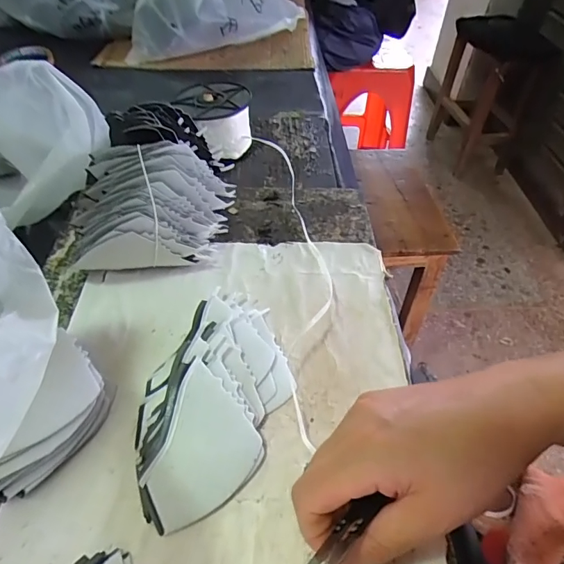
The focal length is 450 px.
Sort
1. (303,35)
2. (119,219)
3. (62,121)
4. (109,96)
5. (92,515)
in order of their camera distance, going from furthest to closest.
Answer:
(303,35) > (109,96) > (62,121) > (119,219) > (92,515)

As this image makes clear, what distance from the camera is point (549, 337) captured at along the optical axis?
4.249 feet

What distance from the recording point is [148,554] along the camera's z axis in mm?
243

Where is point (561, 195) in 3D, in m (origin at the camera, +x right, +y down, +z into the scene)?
(0.984, -0.304, 1.578)

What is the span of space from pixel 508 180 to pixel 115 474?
199.6 cm

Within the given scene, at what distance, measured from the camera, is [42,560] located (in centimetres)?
24.0

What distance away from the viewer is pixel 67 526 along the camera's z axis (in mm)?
252

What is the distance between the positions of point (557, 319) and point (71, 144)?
1.410 m

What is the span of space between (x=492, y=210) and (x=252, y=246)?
1575 mm

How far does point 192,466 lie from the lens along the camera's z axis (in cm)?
26.5

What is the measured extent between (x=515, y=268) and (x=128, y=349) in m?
1.505

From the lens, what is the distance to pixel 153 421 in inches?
11.29

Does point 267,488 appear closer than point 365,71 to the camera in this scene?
Yes

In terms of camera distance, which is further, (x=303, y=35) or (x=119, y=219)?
(x=303, y=35)

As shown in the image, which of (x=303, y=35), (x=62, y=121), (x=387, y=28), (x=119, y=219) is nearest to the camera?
(x=119, y=219)

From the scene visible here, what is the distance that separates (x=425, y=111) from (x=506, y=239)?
94.3 centimetres

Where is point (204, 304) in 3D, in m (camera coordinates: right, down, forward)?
(-0.060, 0.017, 0.345)

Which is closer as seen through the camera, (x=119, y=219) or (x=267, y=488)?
(x=267, y=488)

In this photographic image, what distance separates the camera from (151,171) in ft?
1.172

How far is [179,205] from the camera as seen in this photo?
0.366m

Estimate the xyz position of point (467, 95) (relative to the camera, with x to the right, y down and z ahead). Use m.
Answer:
(0.818, -0.821, 1.975)

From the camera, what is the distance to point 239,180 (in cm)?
49.5

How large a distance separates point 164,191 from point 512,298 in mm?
1348
